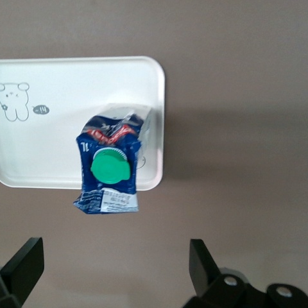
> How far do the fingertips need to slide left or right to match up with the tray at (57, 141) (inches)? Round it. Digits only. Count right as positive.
-5
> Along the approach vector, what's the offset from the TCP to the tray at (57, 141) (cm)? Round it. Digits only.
28
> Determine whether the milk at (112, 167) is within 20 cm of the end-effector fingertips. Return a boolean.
True
